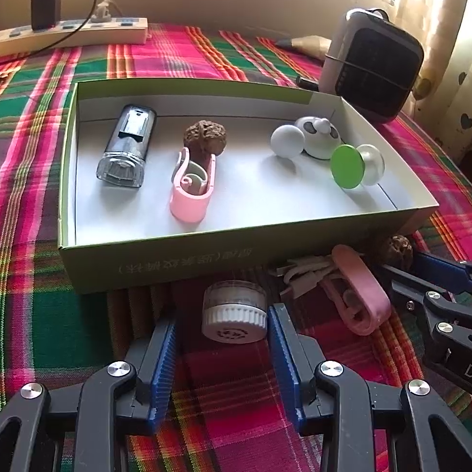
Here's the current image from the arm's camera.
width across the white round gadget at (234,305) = 24 millimetres
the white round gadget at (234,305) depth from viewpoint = 111 millimetres
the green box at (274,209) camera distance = 182 millimetres
